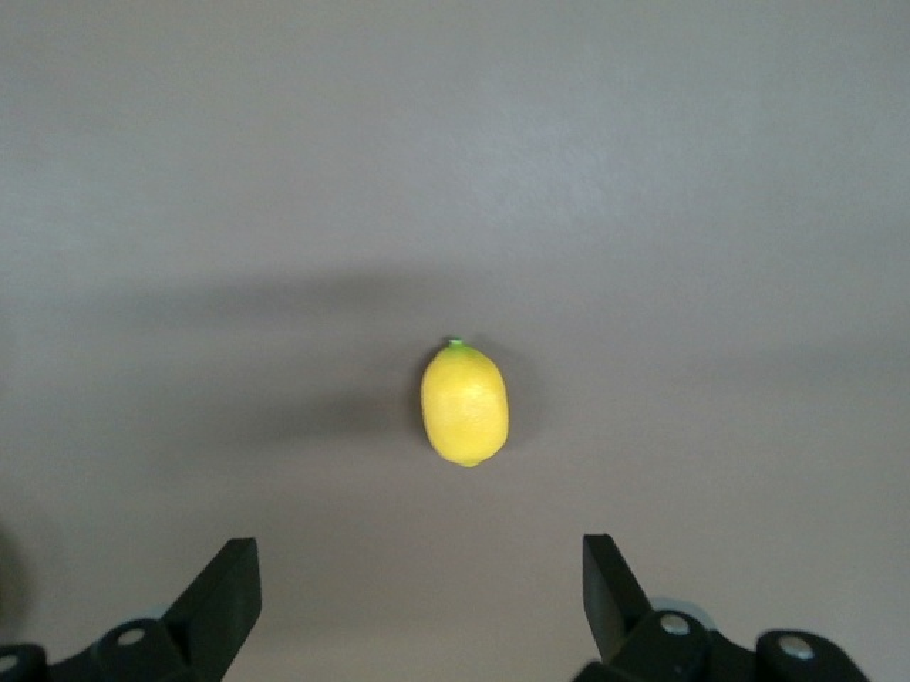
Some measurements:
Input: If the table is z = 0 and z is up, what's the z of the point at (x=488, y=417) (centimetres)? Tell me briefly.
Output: It's 4.6 cm up.
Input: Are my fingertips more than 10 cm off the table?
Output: yes
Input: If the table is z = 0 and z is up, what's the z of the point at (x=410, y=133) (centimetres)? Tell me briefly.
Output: Its height is 0.0 cm.
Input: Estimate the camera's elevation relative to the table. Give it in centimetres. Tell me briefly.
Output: The camera is at 40.5 cm.
